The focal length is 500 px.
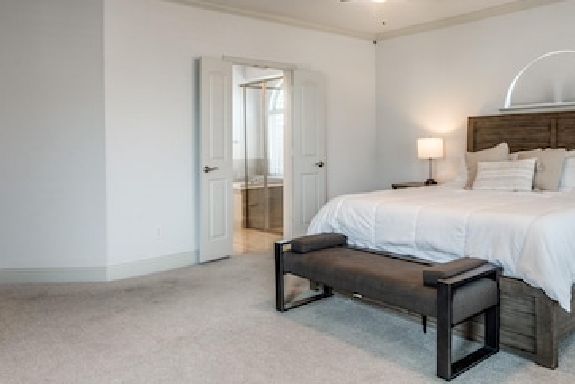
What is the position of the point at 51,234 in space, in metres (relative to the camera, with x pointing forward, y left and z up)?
(5.03, 2.07, -0.35)

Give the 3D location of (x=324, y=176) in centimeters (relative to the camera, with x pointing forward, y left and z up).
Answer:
(637, -49, 20)

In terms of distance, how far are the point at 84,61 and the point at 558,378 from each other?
14.8 ft

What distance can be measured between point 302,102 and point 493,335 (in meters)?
3.86

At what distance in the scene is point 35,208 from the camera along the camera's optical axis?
5020 mm

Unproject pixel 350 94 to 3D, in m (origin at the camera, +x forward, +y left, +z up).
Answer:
(6.59, -0.85, 1.31)

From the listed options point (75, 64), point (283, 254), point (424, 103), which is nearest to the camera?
point (283, 254)

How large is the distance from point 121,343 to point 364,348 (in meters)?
1.50

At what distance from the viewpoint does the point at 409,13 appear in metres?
5.53

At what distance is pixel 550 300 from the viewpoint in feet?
8.34

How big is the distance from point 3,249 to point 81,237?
27.4 inches

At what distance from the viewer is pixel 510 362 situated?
269cm

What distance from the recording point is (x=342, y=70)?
648cm

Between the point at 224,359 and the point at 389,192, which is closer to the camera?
the point at 224,359

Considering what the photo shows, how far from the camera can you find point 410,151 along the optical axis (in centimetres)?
640

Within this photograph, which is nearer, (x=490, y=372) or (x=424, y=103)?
(x=490, y=372)

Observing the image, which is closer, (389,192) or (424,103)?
(389,192)

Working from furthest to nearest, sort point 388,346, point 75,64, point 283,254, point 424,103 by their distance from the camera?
point 424,103 → point 75,64 → point 283,254 → point 388,346

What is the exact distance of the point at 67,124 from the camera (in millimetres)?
4911

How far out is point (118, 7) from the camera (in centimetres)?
482

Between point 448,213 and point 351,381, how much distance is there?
3.89 feet

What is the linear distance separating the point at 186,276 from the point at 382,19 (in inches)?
143

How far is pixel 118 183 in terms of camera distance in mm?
4960
